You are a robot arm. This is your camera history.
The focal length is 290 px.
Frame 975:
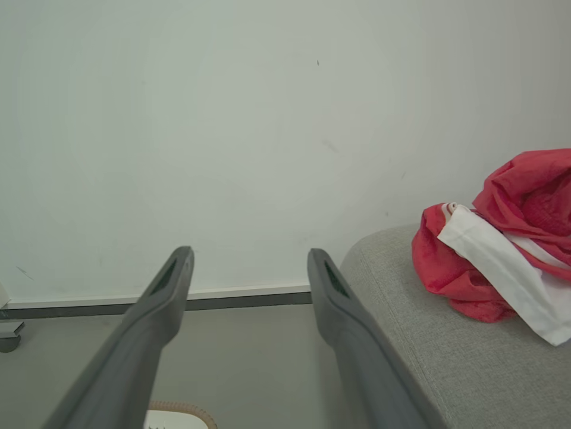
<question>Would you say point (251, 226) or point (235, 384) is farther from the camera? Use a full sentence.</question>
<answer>As for point (251, 226) and point (235, 384), the farther away is point (251, 226).</answer>
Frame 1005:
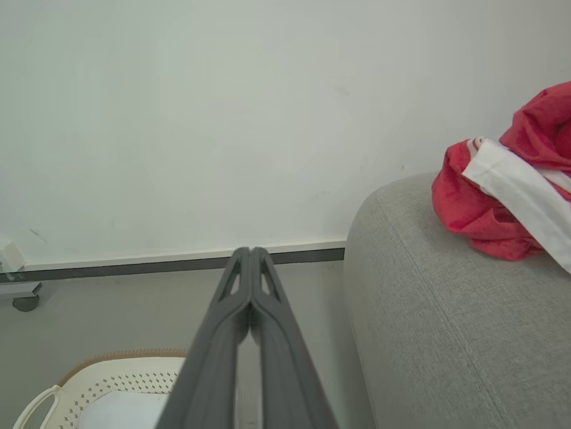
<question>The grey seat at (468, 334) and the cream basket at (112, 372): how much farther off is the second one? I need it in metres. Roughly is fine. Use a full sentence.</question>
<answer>The cream basket at (112, 372) is more remote from the camera than the grey seat at (468, 334) by 0.21m.</answer>
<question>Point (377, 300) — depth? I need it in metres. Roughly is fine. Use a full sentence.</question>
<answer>In camera coordinates, point (377, 300) has a depth of 0.35m.</answer>
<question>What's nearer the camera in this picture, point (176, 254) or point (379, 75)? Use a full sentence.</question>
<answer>Checking point (176, 254) against point (379, 75), the one with less depth is point (379, 75).</answer>
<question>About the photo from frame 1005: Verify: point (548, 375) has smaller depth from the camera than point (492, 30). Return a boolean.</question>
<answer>True</answer>
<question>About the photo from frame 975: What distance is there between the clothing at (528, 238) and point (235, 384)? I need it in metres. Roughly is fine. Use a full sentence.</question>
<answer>The vector from the clothing at (528, 238) to point (235, 384) has a length of 0.58m.</answer>
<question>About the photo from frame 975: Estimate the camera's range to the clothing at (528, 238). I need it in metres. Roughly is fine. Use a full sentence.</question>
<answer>From where the picture was taken, the clothing at (528, 238) is about 0.27m away.</answer>
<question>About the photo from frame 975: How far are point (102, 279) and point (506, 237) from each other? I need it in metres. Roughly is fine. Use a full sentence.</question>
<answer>Between point (102, 279) and point (506, 237), the distance is 0.90m.</answer>
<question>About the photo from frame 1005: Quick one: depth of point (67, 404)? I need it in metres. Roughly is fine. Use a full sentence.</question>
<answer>Seen from the camera, point (67, 404) lies at a depth of 0.40m.</answer>
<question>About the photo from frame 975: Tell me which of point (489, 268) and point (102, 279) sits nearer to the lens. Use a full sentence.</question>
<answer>Of point (489, 268) and point (102, 279), nearest the camera position is point (489, 268).</answer>
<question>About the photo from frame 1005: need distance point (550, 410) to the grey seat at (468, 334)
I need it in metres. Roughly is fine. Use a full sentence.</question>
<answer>Point (550, 410) and the grey seat at (468, 334) are 0.07m apart.</answer>
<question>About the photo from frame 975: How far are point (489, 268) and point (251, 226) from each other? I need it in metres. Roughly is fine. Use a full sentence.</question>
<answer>Point (489, 268) and point (251, 226) sit about 0.53m from each other.</answer>
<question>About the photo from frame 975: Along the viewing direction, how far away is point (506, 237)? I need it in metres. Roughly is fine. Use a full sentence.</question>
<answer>Point (506, 237) is at a depth of 0.28m.</answer>
